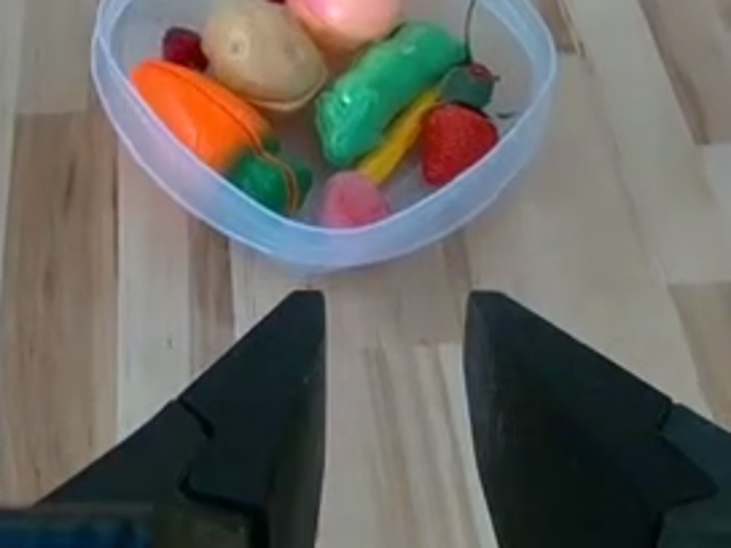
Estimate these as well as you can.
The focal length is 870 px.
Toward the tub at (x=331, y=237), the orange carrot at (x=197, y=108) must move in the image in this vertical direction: down.
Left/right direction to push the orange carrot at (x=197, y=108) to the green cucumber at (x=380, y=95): right.
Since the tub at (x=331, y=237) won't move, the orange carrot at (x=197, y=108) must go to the right in the image to meet it.
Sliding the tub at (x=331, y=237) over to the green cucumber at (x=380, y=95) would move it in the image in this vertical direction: up.
